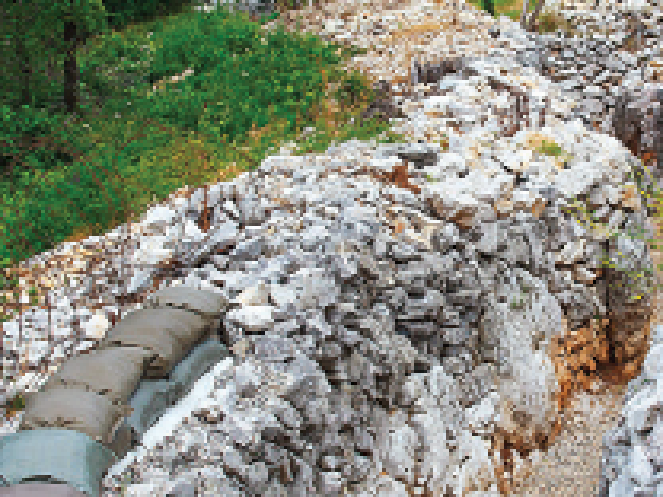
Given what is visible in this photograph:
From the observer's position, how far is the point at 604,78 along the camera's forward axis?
2036cm

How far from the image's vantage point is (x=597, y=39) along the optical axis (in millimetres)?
21878

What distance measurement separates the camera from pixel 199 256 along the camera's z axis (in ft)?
33.3

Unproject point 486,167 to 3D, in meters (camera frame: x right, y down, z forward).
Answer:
(1.84, -0.96, 13.19)

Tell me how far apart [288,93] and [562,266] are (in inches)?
223

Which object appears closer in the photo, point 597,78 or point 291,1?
point 597,78

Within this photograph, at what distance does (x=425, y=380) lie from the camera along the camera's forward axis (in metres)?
10.8

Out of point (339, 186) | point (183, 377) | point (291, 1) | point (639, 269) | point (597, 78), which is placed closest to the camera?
point (183, 377)

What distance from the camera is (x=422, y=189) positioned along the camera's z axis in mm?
11938

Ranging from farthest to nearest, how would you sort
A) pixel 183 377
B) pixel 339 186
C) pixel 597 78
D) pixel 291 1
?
pixel 291 1, pixel 597 78, pixel 339 186, pixel 183 377

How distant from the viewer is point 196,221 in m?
10.9

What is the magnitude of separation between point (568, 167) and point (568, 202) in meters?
0.73

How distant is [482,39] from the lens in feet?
68.1

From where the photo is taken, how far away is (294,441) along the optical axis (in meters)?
8.53

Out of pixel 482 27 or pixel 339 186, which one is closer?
pixel 339 186

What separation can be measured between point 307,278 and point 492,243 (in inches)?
124

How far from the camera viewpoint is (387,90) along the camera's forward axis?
57.3 feet

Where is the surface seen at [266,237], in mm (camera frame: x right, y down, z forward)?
(-562, -95, 10274)

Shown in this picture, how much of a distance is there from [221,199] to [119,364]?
3.17 m

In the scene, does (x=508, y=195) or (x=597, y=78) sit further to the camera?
(x=597, y=78)

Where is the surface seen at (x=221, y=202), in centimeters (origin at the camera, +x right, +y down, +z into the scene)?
(-101, -43, 1093)

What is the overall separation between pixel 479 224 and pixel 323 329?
3386 millimetres

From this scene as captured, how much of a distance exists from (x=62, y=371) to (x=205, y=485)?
138 centimetres
